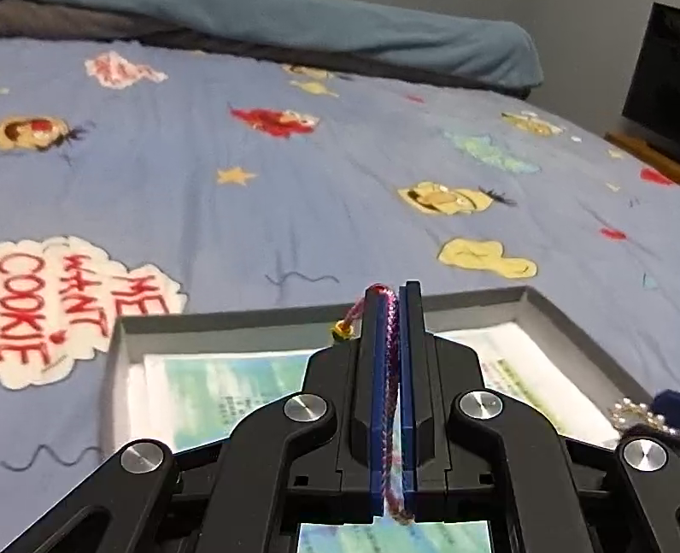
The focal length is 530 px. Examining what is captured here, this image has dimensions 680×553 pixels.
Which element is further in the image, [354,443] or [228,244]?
[228,244]

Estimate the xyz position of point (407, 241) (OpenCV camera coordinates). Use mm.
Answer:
(63, -33, 497)

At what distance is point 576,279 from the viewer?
0.48 metres

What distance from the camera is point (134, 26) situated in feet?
3.00

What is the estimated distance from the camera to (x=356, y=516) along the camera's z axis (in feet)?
0.25

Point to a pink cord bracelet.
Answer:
(390, 379)

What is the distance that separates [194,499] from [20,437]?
215mm

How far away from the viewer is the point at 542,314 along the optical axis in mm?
372

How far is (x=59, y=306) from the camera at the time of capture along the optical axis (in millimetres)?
313

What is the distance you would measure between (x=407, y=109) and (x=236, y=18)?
42.8 centimetres

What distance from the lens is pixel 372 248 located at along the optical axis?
18.70 inches

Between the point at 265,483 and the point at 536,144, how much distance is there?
93.6 centimetres

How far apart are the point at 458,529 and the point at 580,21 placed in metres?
2.32

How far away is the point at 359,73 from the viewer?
1123mm

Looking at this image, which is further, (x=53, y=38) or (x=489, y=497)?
(x=53, y=38)

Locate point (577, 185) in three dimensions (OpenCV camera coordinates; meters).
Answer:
(0.359, -0.129, 0.735)

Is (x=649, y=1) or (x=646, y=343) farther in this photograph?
(x=649, y=1)

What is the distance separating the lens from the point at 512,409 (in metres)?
0.08
